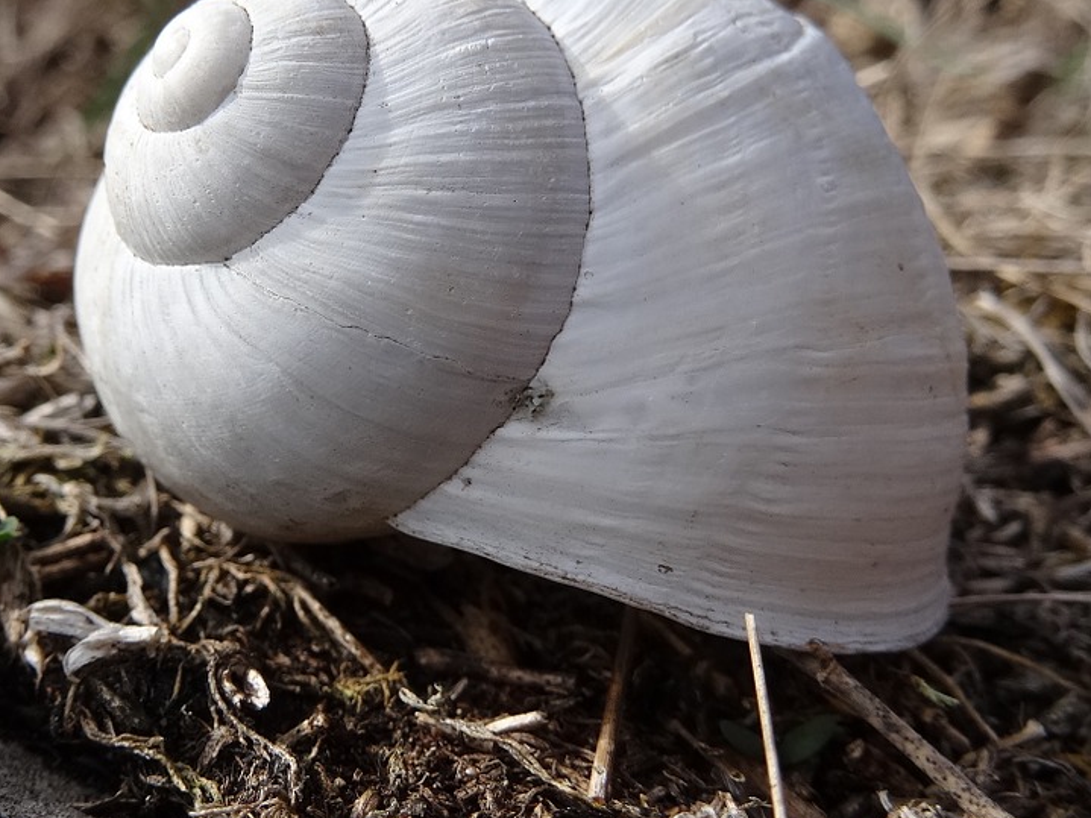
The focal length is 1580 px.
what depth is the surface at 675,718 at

roughly 7.3 cm

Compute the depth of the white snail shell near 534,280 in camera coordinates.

roughly 6.7 cm

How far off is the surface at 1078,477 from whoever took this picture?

roughly 9.1 cm

